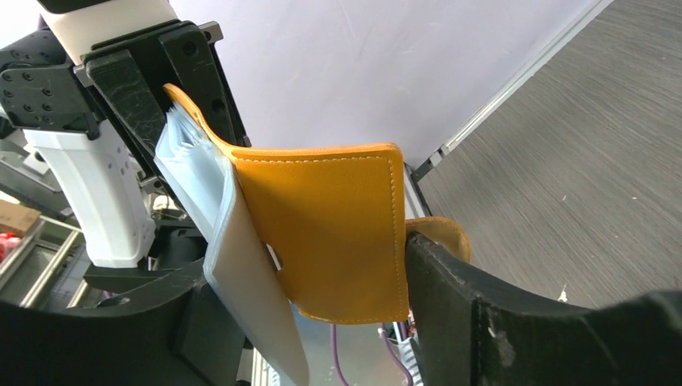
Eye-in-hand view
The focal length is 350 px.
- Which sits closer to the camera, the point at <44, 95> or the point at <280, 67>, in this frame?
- The point at <44, 95>.
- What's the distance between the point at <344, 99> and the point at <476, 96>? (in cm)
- ~25.8 centimetres.
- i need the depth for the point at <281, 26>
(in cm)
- ~55.8 centimetres.
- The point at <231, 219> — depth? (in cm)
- ~10.8 centimetres.
